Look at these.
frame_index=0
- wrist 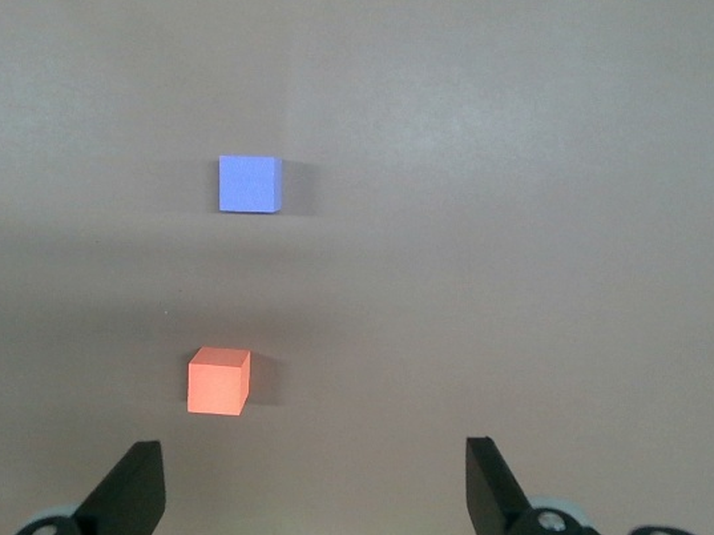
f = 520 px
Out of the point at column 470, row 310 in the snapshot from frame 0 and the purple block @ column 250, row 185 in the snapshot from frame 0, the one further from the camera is the point at column 470, row 310 in the snapshot from frame 0.
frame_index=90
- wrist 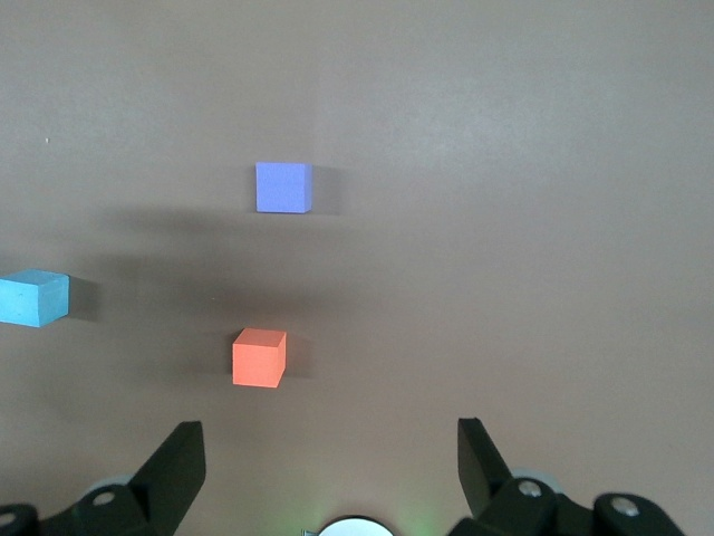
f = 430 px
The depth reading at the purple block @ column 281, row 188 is 52.8 cm.
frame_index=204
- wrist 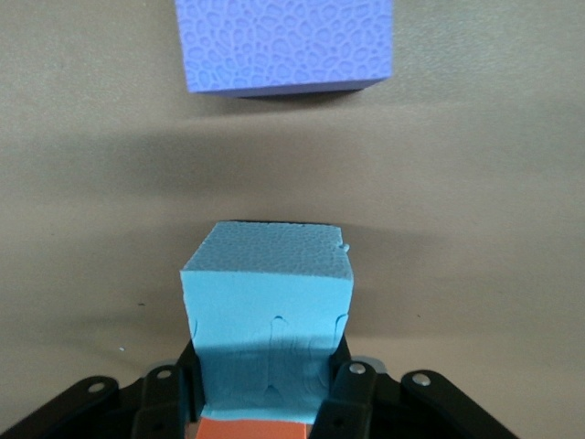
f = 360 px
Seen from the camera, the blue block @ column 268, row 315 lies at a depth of 12.8 cm.
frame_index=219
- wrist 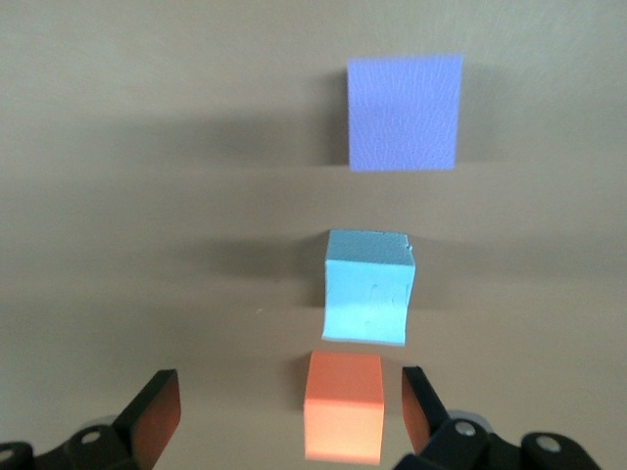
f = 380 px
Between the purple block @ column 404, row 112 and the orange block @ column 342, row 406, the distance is 22.4 cm.
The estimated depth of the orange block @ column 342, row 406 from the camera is 29.8 cm.
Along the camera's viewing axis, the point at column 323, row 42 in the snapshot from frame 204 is 9.5 cm out.
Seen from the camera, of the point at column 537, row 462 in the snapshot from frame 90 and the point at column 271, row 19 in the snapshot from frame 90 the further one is the point at column 537, row 462 in the snapshot from frame 90.
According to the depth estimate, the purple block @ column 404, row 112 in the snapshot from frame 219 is 20.9 cm from the camera.
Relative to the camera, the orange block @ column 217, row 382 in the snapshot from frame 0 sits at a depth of 60.0 cm.
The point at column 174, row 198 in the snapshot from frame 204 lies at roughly 17.3 cm from the camera.
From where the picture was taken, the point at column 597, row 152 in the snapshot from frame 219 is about 25.9 cm away.
